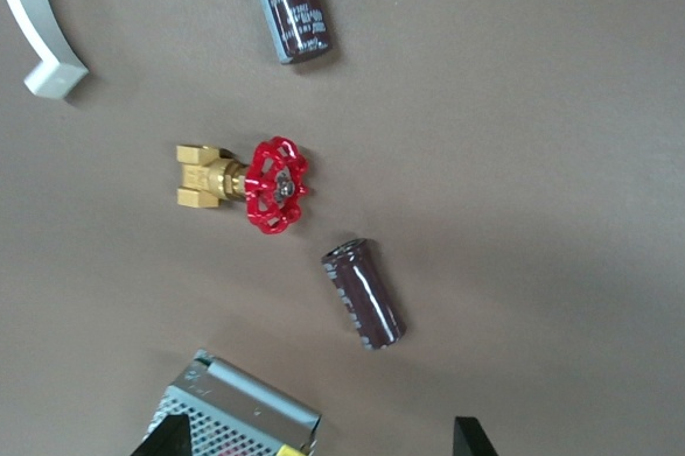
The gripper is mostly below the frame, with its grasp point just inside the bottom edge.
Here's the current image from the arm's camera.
(1) am i left of the perforated metal box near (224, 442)
Solution: No.
(2) tool tip to the dark brown electrolytic capacitor, distance please
Measure in inches.
Solution: Looks like 4.4 in.
(3) How far are the pincers' tips from the red-handled brass valve? Measure in inches.
Solution: 4.9 in from the fingertips.
